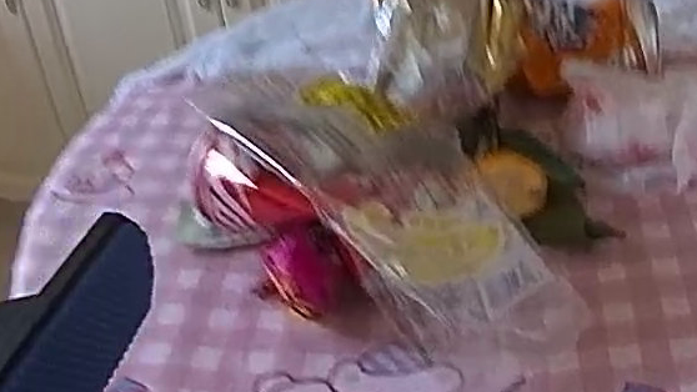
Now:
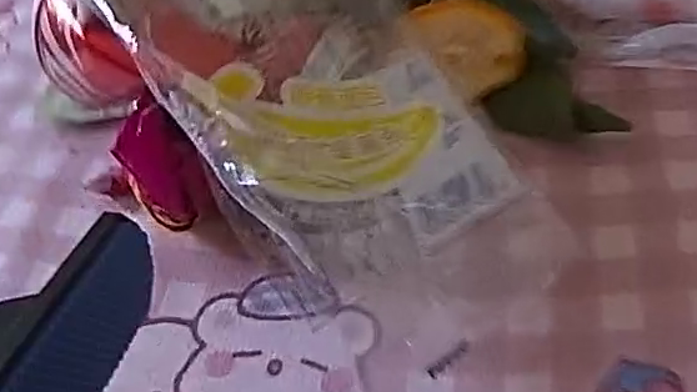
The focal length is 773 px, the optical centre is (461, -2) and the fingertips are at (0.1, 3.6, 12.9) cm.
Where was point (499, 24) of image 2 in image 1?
[530, 169]
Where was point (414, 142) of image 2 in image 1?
[485, 249]
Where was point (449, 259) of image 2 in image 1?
[507, 326]
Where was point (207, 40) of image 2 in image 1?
[352, 187]
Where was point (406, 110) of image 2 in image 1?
[479, 228]
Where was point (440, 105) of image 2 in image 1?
[499, 224]
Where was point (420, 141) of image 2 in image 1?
[489, 248]
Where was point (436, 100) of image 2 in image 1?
[497, 221]
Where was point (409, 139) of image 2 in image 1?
[483, 246]
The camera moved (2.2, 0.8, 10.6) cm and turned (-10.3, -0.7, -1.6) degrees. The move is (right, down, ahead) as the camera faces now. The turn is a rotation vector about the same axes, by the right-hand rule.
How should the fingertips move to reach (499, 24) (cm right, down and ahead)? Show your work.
In image 1: (530, 169)
Lens distortion: small
Without the rotation = (530, 169) rotated by (10.3, 0.7, 1.6) degrees = (535, 29)
Parallax in x = 535 - 499 = 36 px
Pixels from centre = 535 - 461 = 74 px
Depth = (focal length · move right - pixels from centre · move ahead) / parallax = (773 · 2.2 - 74 · 10.6) / 36 = (1700.6 - 784.4) / 36 = 916.2 / 36 = 25.5 cm
Right of the camera = (x - centre x) · depth / focal length = (499 - 461) · 25.5 / 773 = 1.3 cm
Down from the camera = (y - centre y) · depth / focal length = (24 - (-2)) · 25.5 / 773 = 0.9 cm
Offset = (right, down, depth) - fingertips = (1.3, 0.9, 25.5) - (0.1, 3.6, 12.9) = (1.2, -2.7, 12.6) cm
Would the fingertips close on that exact spot? no
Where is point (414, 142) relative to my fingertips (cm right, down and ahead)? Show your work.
In image 1: (485, 249)
Lens distortion: small
Without the rotation = (485, 249) rotated by (10.3, 0.7, 1.6) degrees = (488, 103)
Parallax in x = 488 - 414 = 74 px
Pixels from centre = 488 - 461 = 27 px
Depth = (focal length · move right - pixels from centre · move ahead) / parallax = (773 · 2.2 - 27 · 10.6) / 74 = (1700.6 - 286.2) / 74 = 1414.4 / 74 = 19.1 cm
Right of the camera = (x - centre x) · depth / focal length = (414 - 461) · 19.1 / 773 = -1.2 cm
Down from the camera = (y - centre y) · depth / focal length = (142 - (-2)) · 19.1 / 773 = 3.6 cm
Offset = (right, down, depth) - fingertips = (-1.2, 3.6, 19.1) - (0.1, 3.6, 12.9) = (-1.3, 0.0, 6.2) cm
Would the fingertips close on that exact spot? no
